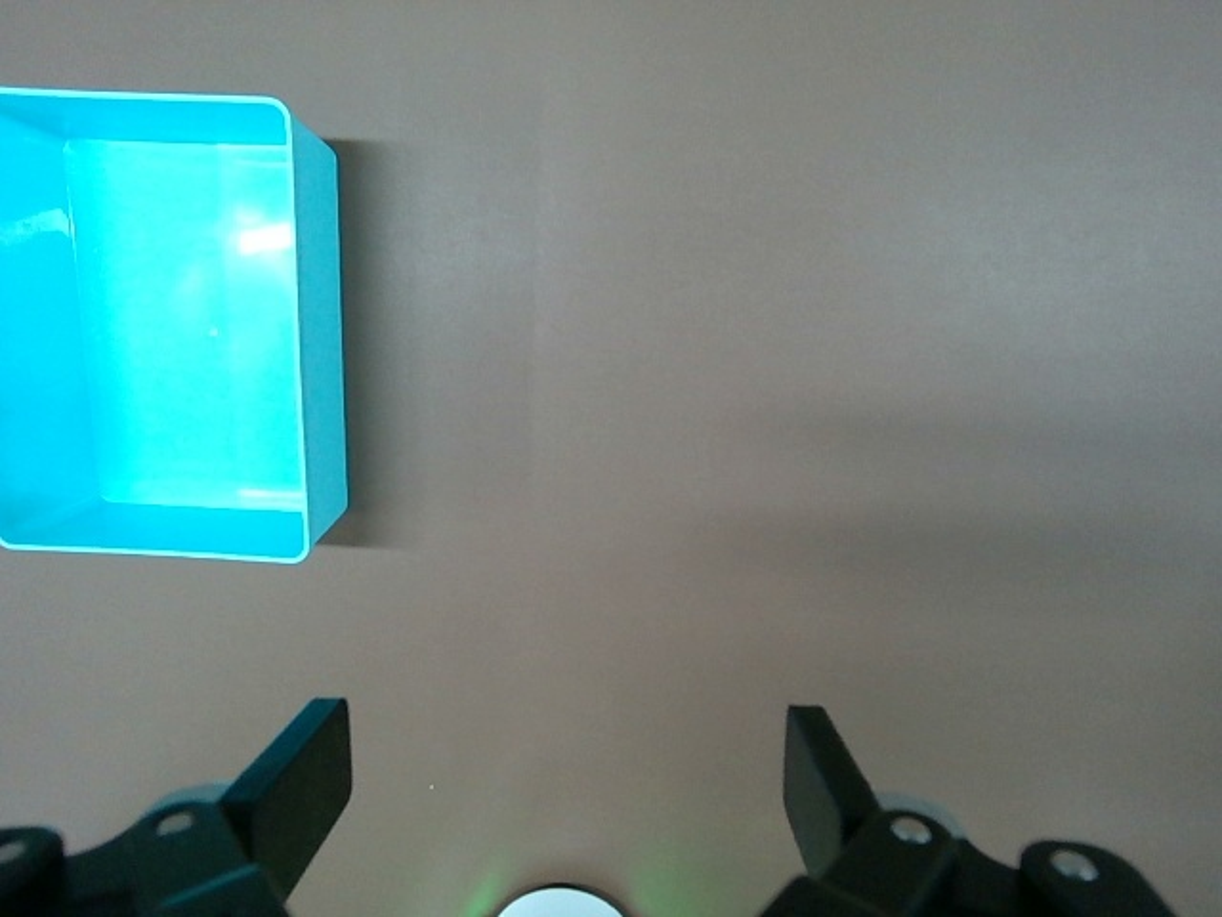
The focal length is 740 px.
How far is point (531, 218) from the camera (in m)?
0.587
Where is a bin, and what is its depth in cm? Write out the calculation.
Position in the image: (321, 344)
Endpoints: (174, 94), (174, 554)
Apparent span = 554 - 94 = 460 px
Actual span ~ 32.8 cm
Depth = focal length * actual span / apparent span = 740 * 32.8 / 460 = 52.8 cm
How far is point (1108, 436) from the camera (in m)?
0.608
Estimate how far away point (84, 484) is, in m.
0.635
